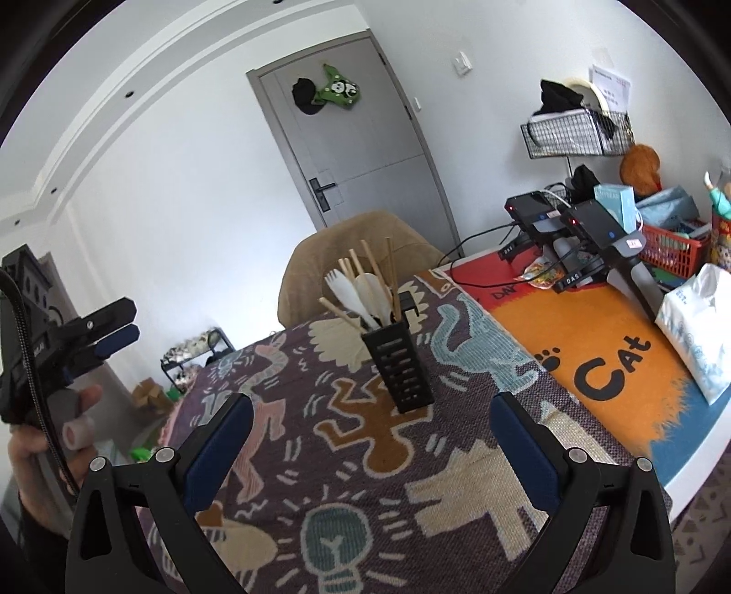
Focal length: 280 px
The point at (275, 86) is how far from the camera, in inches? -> 49.7
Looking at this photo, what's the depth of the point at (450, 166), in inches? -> 54.7
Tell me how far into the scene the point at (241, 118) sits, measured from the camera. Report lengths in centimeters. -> 133.0
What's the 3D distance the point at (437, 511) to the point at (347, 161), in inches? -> 69.7
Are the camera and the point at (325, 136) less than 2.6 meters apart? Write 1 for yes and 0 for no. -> 1
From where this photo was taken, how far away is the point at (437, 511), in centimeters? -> 19.9
